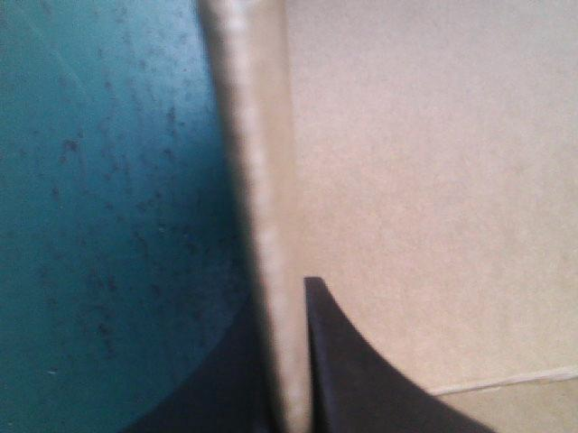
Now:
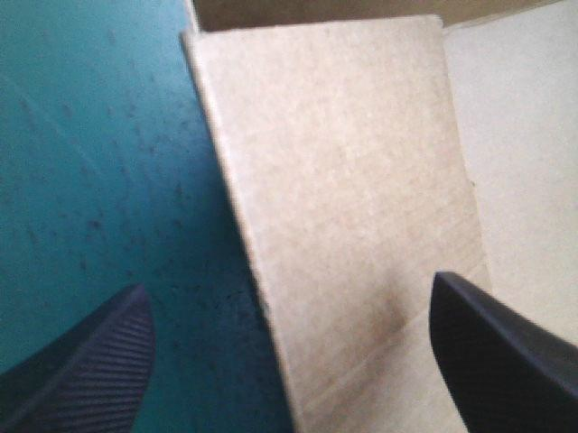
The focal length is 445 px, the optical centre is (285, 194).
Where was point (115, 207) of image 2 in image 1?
[96, 128]
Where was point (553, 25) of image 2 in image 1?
out of view
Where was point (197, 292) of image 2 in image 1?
[185, 233]
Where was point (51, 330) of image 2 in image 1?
[13, 264]
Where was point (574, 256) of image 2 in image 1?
out of view
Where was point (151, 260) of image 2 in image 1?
[135, 192]
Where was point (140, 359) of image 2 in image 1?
on the gripper
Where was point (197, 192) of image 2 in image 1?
[193, 119]
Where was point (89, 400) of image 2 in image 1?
on the gripper
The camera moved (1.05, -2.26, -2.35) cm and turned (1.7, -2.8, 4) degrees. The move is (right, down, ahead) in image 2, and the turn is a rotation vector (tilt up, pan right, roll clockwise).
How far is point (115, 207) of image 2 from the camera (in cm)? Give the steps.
Same point in image 1: (96, 128)
Lens distortion: small
Without the rotation = (96, 128) rotated by (-1.7, 2.8, -4) degrees = (118, 155)
Disparity in y = 155 − 207 = -52 px
Pixels from centre = 155 − 194 = -39 px
Depth = (focal length × move down − pixels from centre × move ahead) ÷ disparity = (445 × (-2.26) − (-39) × (-2.35)) ÷ (-52) = (-1005.7 − 91.65) ÷ (-52) = -1097.35 ÷ (-52) = 21.1 cm
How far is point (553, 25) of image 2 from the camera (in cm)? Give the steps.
Same point in image 1: out of view, so can't triangulate
Depth ≈ 22.3 cm
